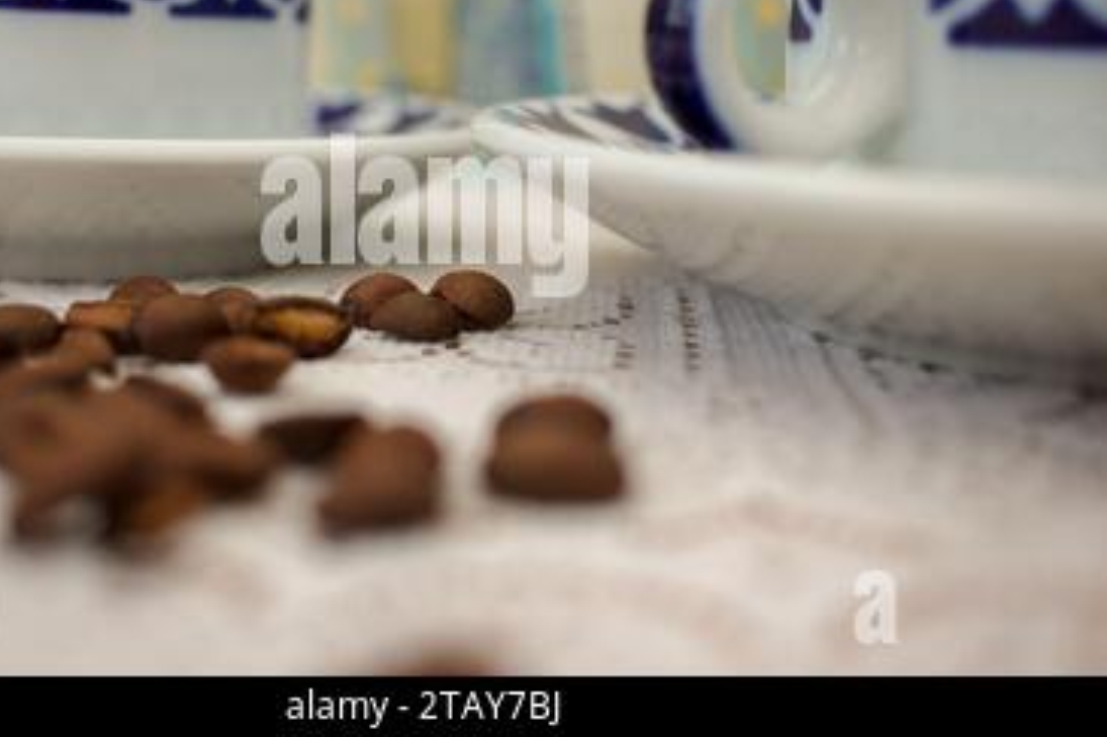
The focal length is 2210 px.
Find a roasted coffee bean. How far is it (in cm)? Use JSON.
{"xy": [553, 465], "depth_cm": 20.6}
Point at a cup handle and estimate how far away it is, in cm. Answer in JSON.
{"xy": [844, 56], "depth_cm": 25.4}
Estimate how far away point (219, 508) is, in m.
0.205
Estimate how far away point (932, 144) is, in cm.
25.1
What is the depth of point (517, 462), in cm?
20.6
